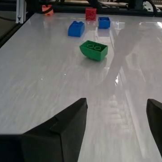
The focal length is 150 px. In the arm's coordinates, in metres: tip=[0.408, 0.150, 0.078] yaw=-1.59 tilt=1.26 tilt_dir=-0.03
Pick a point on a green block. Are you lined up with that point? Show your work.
Green block: at (93, 49)
Spot straight below the gripper: (110, 154)
Gap right in the picture ≈ -0.025 m
Gap up in the picture ≈ 0.182 m
Picture right, in the arm's axes = (cos(yaw), sin(yaw)) = (cos(-1.59), sin(-1.59)) = (-0.019, -1.000)
Picture up, in the arm's axes = (-sin(yaw), cos(yaw)) = (1.000, -0.019)
Move = gap right × picture right + gap up × picture up = -0.025 × (-0.019, -1.000) + 0.182 × (1.000, -0.019) = (0.182, 0.022) m
Goal = tip + move = (0.408, 0.150) + (0.182, 0.022) = (0.590, 0.172) m
Distance to move = √(0.182² + 0.022²) = 0.183 m
Lined up (within 0.02 m)? 0.183 ≥ 0.02, so no
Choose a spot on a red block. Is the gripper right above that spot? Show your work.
Red block: at (90, 13)
Spot straight below the gripper: (110, 154)
Gap right in the picture ≈ -0.047 m
Gap up in the picture ≈ 0.407 m
Picture right, in the arm's axes = (cos(yaw), sin(yaw)) = (cos(-1.59), sin(-1.59)) = (-0.019, -1.000)
Picture up, in the arm's axes = (-sin(yaw), cos(yaw)) = (1.000, -0.019)
Move = gap right × picture right + gap up × picture up = -0.047 × (-0.019, -1.000) + 0.407 × (1.000, -0.019) = (0.408, 0.039) m
Goal = tip + move = (0.408, 0.150) + (0.408, 0.039) = (0.816, 0.189) m
Distance to move = √(0.408² + 0.039²) = 0.410 m
Lined up (within 0.02 m)? 0.410 ≥ 0.02, so no
